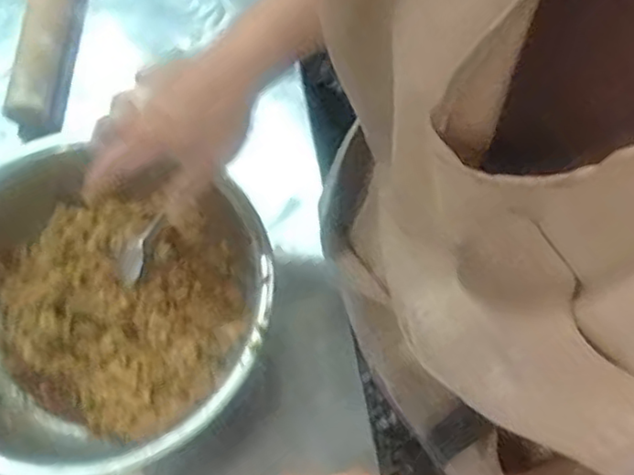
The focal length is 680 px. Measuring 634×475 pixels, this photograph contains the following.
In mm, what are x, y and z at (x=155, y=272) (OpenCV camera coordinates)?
(-127, 29, 544)

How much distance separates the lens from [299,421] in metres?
0.662

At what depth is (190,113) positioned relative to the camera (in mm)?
447

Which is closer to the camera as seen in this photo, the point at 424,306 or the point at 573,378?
the point at 573,378

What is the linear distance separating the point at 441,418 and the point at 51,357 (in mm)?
304

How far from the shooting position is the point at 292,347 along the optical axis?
0.673 meters

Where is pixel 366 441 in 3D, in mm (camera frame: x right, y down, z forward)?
(50, 206, 670)

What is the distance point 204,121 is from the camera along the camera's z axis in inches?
17.53

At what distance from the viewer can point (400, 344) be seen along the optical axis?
441 millimetres

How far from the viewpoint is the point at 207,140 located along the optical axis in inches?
17.73

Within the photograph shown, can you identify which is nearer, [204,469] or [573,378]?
[573,378]

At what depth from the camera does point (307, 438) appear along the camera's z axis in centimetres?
65.9

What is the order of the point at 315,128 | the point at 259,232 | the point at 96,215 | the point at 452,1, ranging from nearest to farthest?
the point at 452,1 < the point at 259,232 < the point at 96,215 < the point at 315,128

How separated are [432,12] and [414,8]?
0.035 feet

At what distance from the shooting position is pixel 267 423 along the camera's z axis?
2.129 feet

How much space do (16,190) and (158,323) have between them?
0.232 meters

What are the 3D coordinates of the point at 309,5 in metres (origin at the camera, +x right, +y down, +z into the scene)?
(-0.004, -0.144, 0.437)

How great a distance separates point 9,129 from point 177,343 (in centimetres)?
30.5

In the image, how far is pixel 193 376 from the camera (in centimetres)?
53.1

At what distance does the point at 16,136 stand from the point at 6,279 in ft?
0.543

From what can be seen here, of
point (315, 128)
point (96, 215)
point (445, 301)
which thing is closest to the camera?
point (445, 301)

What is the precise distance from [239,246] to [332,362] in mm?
176

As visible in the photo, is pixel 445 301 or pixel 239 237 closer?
pixel 445 301
